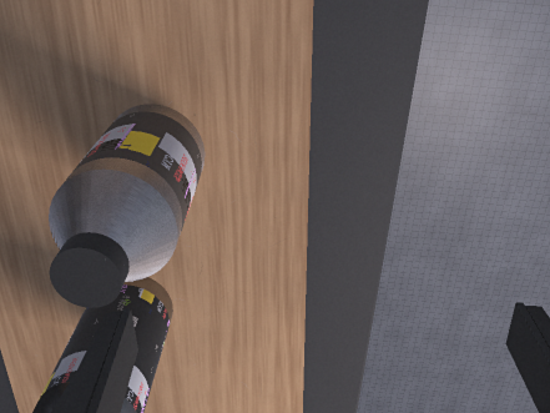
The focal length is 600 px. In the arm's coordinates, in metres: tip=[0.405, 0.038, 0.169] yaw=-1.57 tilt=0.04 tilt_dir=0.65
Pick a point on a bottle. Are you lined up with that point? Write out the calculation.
Bottle: at (125, 205)
Spot straight below the gripper: (305, 44)
Gap right in the image ≈ -0.082 m
Gap up in the image ≈ -0.046 m
Image right, in the arm's axes = (cos(yaw), sin(yaw)) = (cos(-1.57), sin(-1.57)) = (0.001, -1.000)
Image up, in the arm's axes = (-sin(yaw), cos(yaw)) = (1.000, 0.001)
Move = gap right × image right + gap up × image up = -0.082 × (0.001, -1.000) + (-0.046) × (1.000, 0.001) = (-0.046, 0.082) m
Goal = tip + move = (0.405, 0.038) + (-0.046, 0.082) = (0.359, 0.120) m
Length of the move = √((-0.046)² + 0.082²) = 0.094 m
Lined up (within 0.02 m)? 0.094 ≥ 0.02, so no
